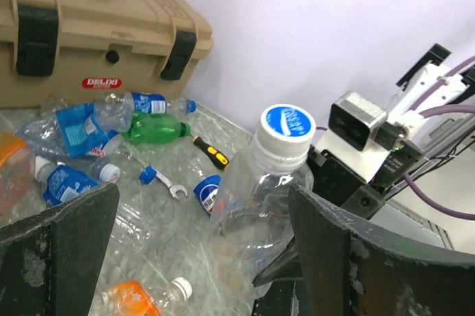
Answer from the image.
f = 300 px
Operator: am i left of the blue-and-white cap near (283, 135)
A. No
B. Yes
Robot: B
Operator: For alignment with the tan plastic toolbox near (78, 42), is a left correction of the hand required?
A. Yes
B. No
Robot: A
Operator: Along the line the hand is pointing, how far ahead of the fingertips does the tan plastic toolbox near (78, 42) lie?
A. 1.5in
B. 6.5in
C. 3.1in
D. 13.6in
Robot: D
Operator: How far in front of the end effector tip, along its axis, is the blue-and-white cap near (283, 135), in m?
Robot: 0.019m
